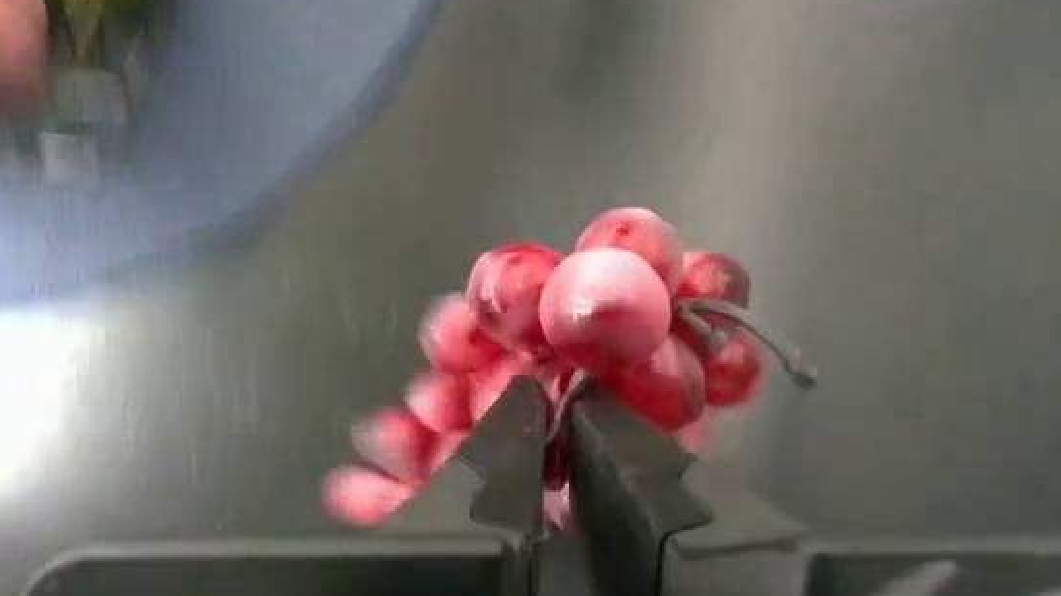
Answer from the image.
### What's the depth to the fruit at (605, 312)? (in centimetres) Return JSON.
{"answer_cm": 9.2}

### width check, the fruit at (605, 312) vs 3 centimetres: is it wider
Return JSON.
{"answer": false}

